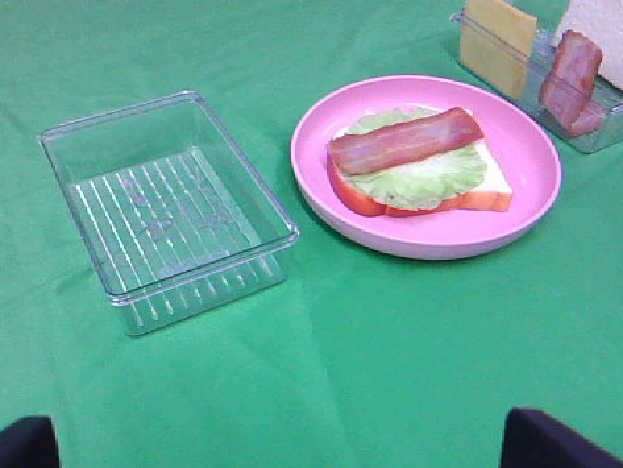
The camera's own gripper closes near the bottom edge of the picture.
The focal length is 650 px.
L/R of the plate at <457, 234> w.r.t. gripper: right
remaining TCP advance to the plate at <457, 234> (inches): 15
